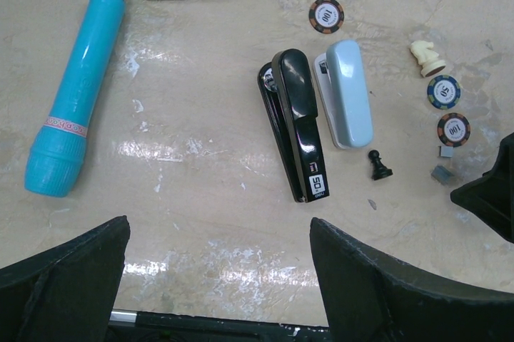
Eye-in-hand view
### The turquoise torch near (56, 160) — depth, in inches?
~10.6 in

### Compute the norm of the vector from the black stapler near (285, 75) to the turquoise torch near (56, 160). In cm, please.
~21.5 cm

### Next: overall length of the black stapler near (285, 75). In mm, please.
~140 mm

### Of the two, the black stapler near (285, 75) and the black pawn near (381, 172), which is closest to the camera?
The black stapler

